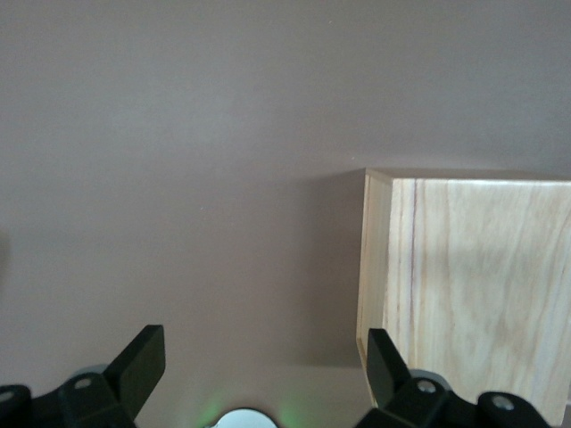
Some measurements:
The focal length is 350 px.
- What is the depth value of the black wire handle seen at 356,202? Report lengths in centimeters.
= can't see any black wire handle
- Find the box and give the pixel.
= 468,285
